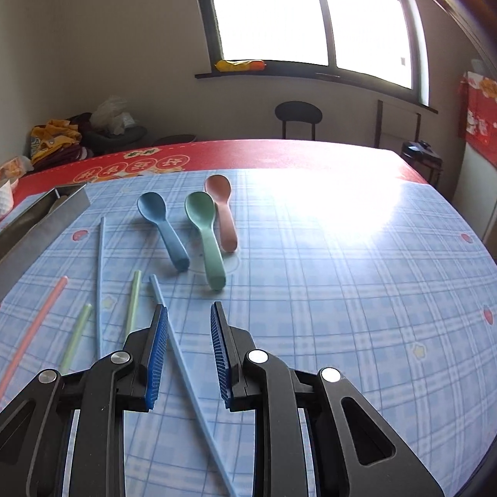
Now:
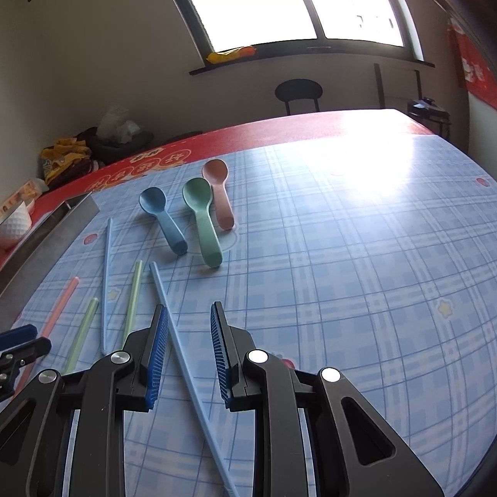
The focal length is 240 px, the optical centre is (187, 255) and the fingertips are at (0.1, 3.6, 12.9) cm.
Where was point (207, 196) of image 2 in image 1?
[210, 213]
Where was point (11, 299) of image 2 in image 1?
out of view
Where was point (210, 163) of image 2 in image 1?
[213, 178]
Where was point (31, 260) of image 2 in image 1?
[16, 248]
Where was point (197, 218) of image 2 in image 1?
[202, 236]
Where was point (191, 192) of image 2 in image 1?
[194, 206]
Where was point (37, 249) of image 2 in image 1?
[24, 238]
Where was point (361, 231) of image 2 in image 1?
[354, 273]
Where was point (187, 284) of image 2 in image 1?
[189, 304]
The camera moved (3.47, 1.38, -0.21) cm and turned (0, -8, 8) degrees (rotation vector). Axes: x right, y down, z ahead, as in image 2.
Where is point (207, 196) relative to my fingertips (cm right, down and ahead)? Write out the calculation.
Match in image 1: (210, 213)
Lens distortion: small
With the camera's turn undone = (210, 213) rotated by (0, 8, -8) degrees = (238, 207)
Parallax in x = 238 - 207 = 31 px
Pixels from centre = 238 - 187 = 51 px
Depth = (focal length * move right - pixels from centre * move ahead) / parallax = (240 * 3.47 - 51 * (-0.21)) / 31 = (832.8 - (-10.71)) / 31 = 843.51 / 31 = 27.2 cm
Right of the camera ≈ 2.3 cm
Down from the camera ≈ -6.9 cm
Offset = (right, down, depth) - fingertips = (2.3, -6.9, 27.2) - (0.1, 3.6, 12.9) = (2.2, -10.5, 14.3) cm
Is that point where the fingertips would close? no
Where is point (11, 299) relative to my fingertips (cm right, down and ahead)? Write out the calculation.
Match in image 1: out of view, so can't triangulate
Depth by eye ≈ 24.8 cm
Right of the camera ≈ -23.1 cm
Down from the camera ≈ 5.8 cm
Offset = (right, down, depth) - fingertips = (-23.1, 5.8, 24.8) - (0.1, 3.6, 12.9) = (-23.2, 2.2, 11.9) cm
Is that point where the fingertips would close? no
